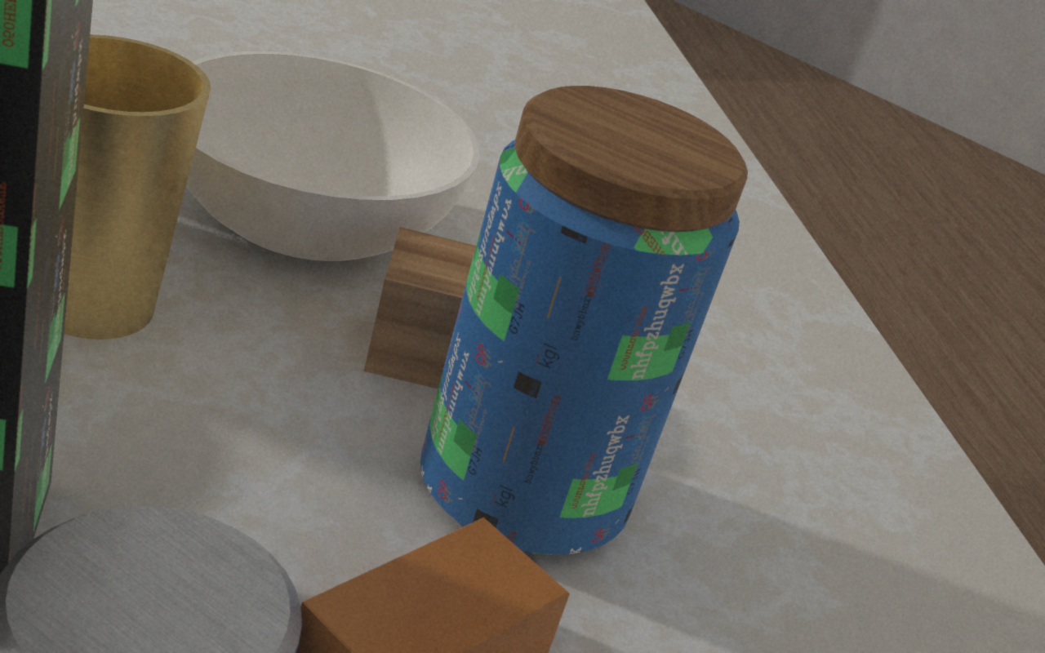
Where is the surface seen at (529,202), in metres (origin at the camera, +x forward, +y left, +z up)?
(0.426, -0.002, 0.039)

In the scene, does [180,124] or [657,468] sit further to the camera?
[657,468]

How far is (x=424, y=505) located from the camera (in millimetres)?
498

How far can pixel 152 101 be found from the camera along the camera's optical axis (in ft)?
1.749

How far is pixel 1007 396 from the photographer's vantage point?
77.96 inches

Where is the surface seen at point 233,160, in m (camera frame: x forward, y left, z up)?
(0.658, 0.140, 0.080)

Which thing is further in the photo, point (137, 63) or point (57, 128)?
point (137, 63)

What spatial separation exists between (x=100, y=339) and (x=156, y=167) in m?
0.081

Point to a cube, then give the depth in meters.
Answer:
[419,307], 0.542 meters

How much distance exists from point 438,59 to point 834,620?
486 millimetres

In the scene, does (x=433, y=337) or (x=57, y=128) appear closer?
(x=57, y=128)

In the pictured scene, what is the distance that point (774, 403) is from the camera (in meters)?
0.618

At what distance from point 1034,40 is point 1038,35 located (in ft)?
0.041

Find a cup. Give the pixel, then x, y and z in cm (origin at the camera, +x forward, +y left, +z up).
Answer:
(130, 181), at (49.1, 14.1, 5.2)

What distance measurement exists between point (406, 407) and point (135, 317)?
112mm

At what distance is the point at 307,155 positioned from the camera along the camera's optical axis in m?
0.681

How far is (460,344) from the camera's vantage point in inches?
18.50

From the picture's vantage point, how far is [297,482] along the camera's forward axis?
49.1cm

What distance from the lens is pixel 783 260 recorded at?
745mm
